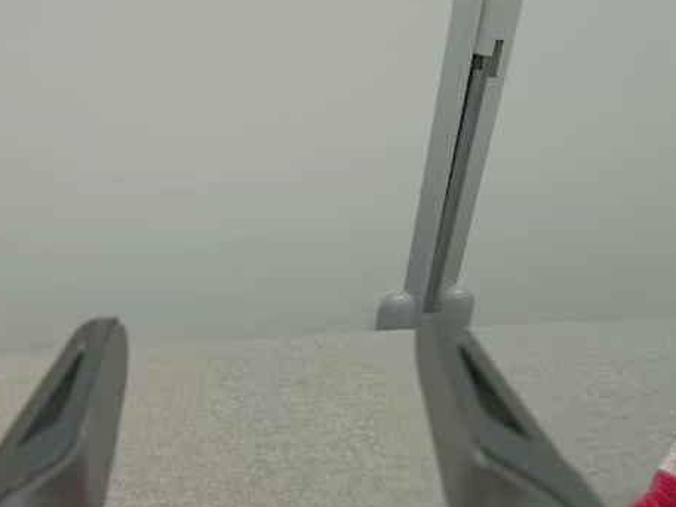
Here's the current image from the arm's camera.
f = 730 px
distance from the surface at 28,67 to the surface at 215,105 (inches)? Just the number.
6.2
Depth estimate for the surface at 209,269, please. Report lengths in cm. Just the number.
70.9
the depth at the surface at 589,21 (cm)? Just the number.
71.0
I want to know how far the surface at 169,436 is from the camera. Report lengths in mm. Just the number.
353
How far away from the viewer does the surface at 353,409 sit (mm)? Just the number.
390
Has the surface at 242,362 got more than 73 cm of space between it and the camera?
No.
